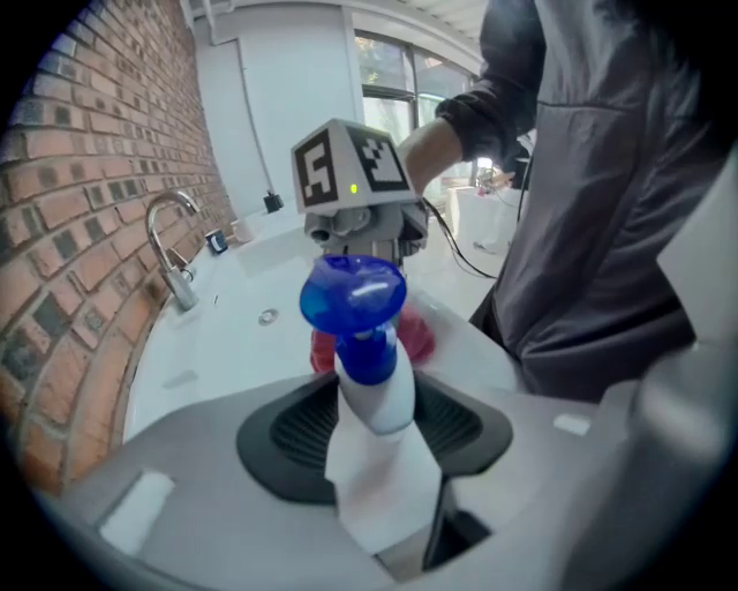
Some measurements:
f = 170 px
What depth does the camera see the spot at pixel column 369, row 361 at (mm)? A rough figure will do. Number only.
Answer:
78
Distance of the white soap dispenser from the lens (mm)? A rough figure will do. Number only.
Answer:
88
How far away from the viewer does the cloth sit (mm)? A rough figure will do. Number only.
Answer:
185
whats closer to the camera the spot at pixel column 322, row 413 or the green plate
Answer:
Not in the image.
